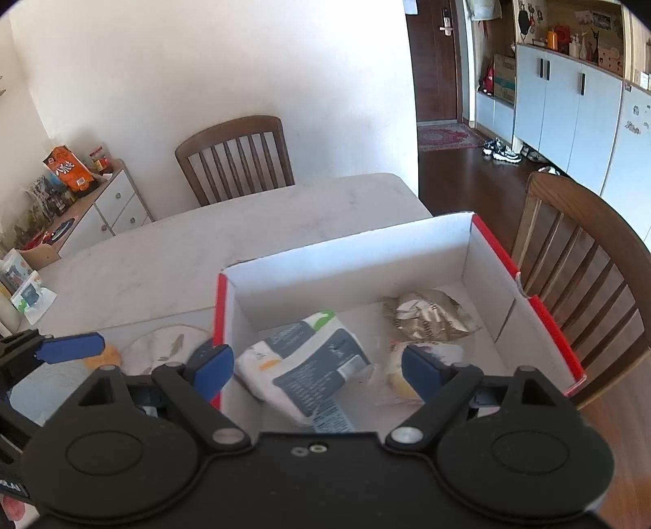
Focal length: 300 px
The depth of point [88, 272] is 570 mm.
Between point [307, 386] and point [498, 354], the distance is 209 mm.
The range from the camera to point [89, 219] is 845 mm.
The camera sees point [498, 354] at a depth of 284 mm.
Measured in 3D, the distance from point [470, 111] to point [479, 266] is 2852 mm.
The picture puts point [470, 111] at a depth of 2306 mm.
